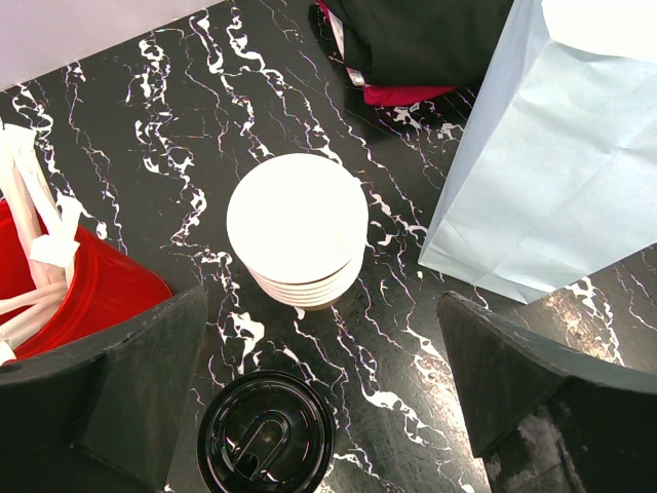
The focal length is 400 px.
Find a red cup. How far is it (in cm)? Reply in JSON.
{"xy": [113, 288], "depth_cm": 28.2}
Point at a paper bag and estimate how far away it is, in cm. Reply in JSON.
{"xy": [548, 197], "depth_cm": 22.7}
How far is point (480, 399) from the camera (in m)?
0.111
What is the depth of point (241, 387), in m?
0.278
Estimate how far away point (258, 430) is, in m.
0.277
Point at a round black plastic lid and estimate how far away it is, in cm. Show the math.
Location: (265, 435)
Opposite edges: (199, 431), (333, 431)
Span in the image = 333 - 199 = 134 px
True span ~ 9.3 cm
Distance from the camera = focal length * true span / span in the image = 400 * 9.3 / 134 = 27.8 cm
